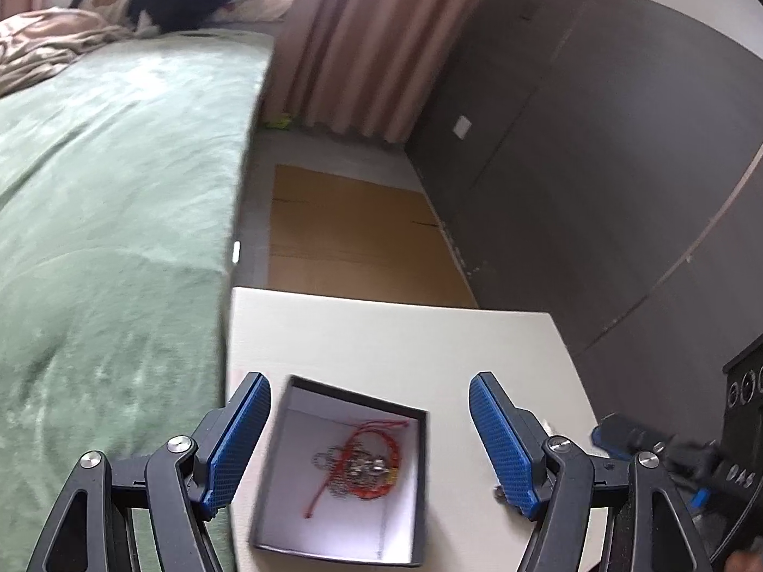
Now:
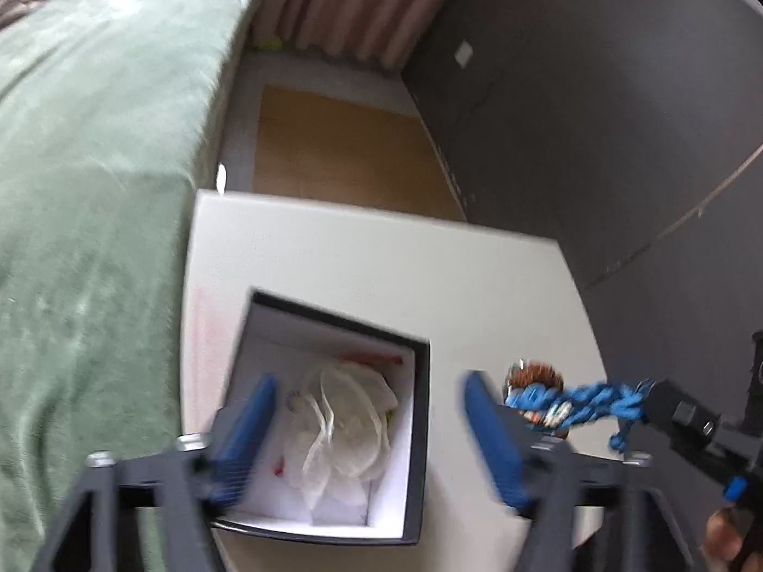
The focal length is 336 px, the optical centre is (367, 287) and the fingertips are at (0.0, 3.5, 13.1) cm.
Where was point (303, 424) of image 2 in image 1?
[328, 478]
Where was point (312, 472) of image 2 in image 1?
[335, 514]
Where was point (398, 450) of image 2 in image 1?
[405, 497]
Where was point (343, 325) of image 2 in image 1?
[360, 400]
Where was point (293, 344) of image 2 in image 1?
[320, 415]
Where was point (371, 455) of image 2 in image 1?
[383, 500]
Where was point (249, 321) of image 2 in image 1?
[287, 399]
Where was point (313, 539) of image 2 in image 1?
[328, 558]
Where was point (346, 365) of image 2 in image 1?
[362, 431]
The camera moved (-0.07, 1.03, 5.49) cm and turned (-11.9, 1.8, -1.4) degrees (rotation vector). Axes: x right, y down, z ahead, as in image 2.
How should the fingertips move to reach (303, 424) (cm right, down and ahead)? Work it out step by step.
Match in image 1: (328, 478)
Lens distortion: too large to triangulate
Depth ≈ 18.0 cm
Right of the camera ≈ -3.7 cm
Down from the camera ≈ 7.9 cm
From the fingertips = (right, down, depth) - fingertips = (-3.7, 7.9, 18.0) - (0.0, 3.5, 13.1) = (-3.7, 4.4, 4.9) cm
Between the fingers? no
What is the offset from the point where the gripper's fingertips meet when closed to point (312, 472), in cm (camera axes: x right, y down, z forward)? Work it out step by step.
Match in image 1: (335, 514)
Lens distortion: too large to triangulate
Depth ≈ 16.8 cm
Right of the camera ≈ -3.1 cm
Down from the camera ≈ 10.4 cm
From the fingertips = (right, down, depth) - fingertips = (-3.1, 10.4, 16.8) - (0.0, 3.5, 13.1) = (-3.1, 6.9, 3.7) cm
Between the fingers? no
